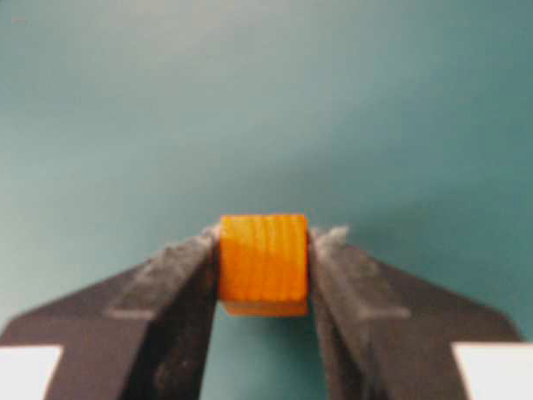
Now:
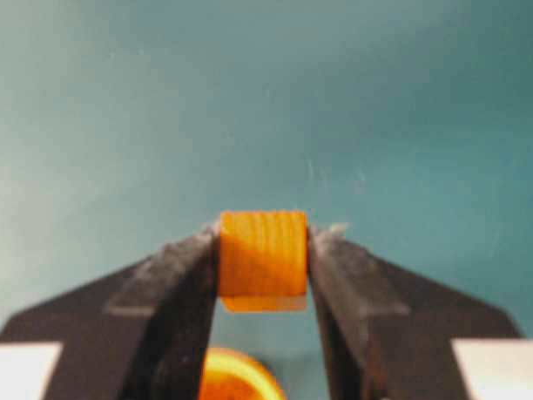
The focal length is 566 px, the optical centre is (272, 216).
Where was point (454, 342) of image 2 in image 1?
on the gripper
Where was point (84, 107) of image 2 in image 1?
out of view
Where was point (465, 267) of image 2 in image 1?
out of view
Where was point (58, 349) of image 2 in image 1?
on the gripper
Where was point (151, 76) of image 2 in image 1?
out of view
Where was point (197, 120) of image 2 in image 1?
out of view
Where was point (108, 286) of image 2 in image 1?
on the gripper
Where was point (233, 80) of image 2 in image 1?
out of view
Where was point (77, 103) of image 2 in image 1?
out of view
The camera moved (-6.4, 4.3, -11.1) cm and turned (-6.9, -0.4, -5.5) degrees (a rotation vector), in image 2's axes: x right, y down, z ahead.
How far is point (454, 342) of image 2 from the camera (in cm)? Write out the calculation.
Match in image 1: it moves with the camera, so can't triangulate
Estimated depth ≈ 8.0 cm
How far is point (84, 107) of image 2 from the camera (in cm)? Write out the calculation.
Match in image 1: out of view, so can't triangulate
Estimated depth ≈ 26.6 cm
